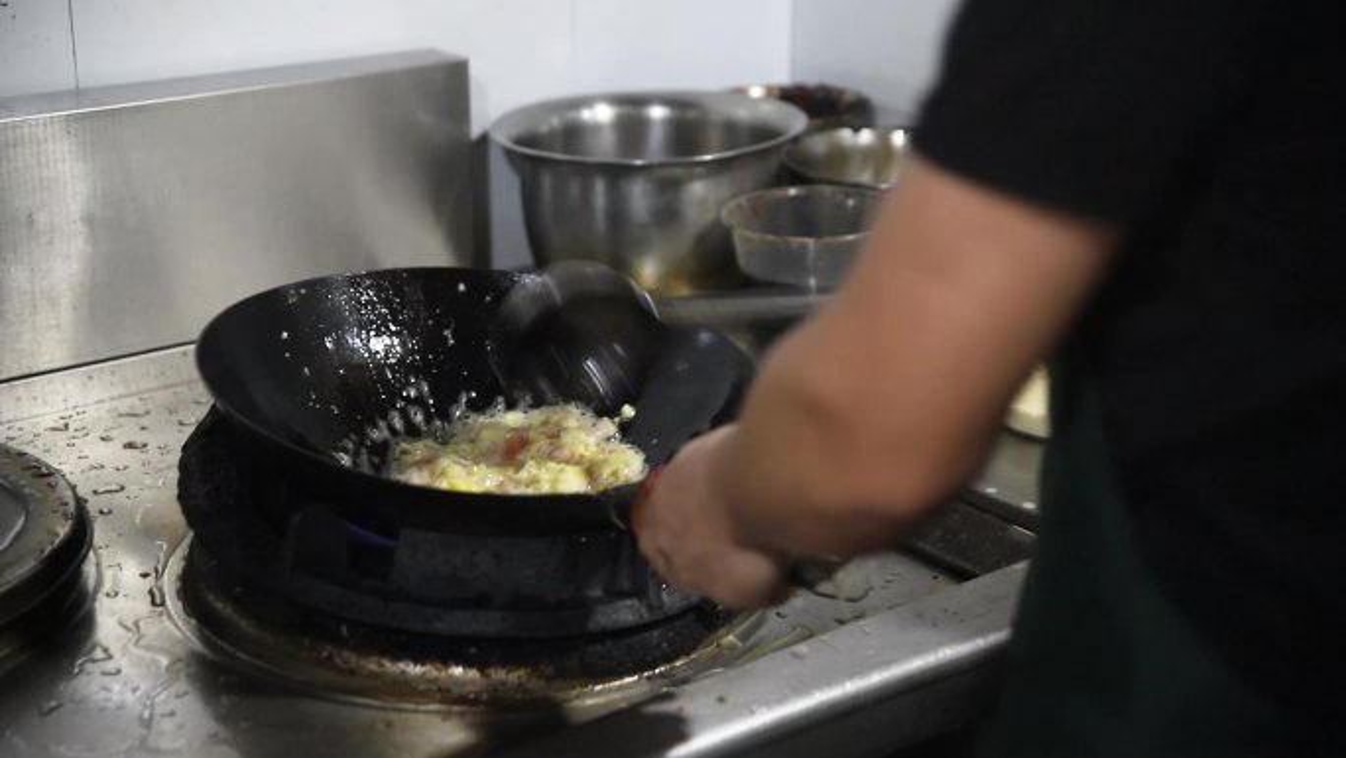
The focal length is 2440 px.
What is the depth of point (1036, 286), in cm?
112.7
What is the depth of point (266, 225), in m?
2.043
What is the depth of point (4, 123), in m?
1.862
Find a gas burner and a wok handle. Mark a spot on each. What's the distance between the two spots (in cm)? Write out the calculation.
Gas burner: at (437, 660), depth ~ 155.1 cm
Wok handle: at (794, 571), depth ~ 133.6 cm
Offset across the image ~ 22.8 cm
Depth offset = 155.1 - 133.6 = 21.5 cm
Straight-line distance = sqrt(offset across the image**2 + depth offset**2) = sqrt(22.8**2 + 21.5**2) = 31.3 cm
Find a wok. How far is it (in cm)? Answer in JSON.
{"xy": [418, 382], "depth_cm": 184.1}
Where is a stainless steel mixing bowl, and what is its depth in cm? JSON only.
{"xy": [644, 178], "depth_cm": 205.4}
